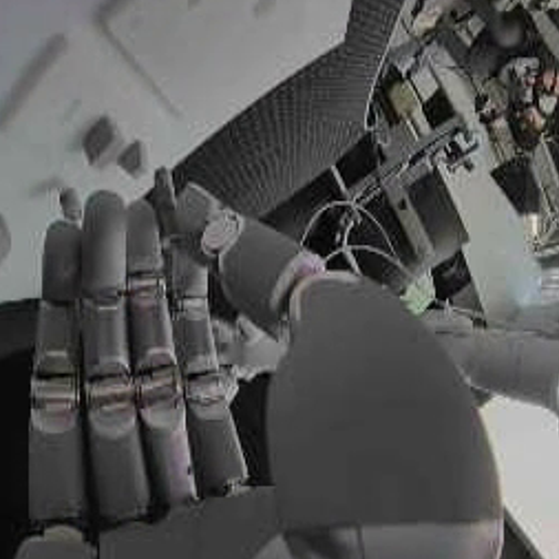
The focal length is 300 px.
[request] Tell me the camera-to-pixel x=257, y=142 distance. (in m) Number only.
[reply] 0.347
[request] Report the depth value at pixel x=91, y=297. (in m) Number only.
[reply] 0.084
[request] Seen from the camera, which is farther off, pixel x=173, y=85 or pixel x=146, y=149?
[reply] pixel x=146, y=149
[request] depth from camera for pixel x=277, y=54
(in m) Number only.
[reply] 0.217
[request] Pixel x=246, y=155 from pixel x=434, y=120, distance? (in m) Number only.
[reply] 1.462
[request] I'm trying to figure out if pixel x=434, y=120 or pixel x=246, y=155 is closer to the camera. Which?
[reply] pixel x=246, y=155
